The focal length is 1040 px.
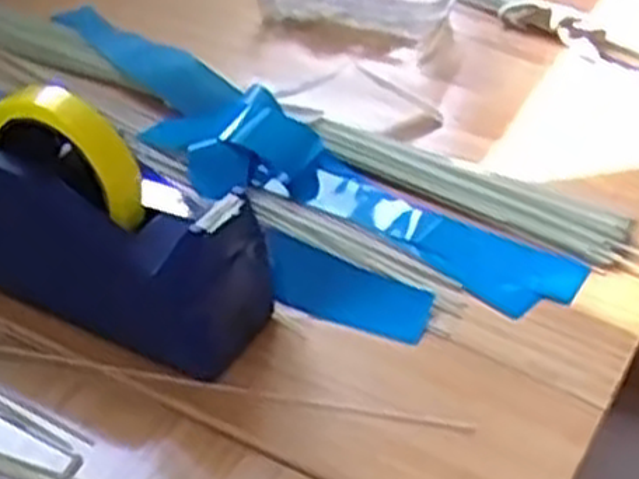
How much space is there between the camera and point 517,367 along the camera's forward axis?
589 millimetres

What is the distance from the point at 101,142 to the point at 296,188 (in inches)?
8.71

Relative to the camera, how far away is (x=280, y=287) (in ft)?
2.03

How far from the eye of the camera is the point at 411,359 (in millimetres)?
596

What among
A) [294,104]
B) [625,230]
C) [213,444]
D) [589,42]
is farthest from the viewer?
[589,42]

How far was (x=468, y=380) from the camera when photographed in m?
0.58

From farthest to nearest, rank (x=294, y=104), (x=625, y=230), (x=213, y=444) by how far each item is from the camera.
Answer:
(x=294, y=104)
(x=625, y=230)
(x=213, y=444)

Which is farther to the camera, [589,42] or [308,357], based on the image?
[589,42]

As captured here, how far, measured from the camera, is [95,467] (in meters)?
0.53

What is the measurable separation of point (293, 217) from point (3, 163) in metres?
0.19

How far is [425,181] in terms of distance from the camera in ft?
2.33

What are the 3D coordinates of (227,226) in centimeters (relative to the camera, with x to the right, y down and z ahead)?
(-4.7, -0.7, 54.2)

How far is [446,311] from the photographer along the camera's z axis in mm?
620

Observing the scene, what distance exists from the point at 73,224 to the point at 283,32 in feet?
1.25

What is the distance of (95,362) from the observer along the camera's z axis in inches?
23.38

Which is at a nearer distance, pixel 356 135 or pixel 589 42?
pixel 356 135

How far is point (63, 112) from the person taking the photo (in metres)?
0.55

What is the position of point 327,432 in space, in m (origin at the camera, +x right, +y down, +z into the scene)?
(0.004, 0.102, 0.551)

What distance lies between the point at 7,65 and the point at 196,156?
0.756ft

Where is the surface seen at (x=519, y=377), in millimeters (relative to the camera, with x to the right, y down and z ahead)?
(113, 78, 583)

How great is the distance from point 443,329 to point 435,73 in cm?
32.2

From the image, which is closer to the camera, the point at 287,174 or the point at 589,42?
the point at 287,174

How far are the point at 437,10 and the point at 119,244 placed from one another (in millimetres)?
382
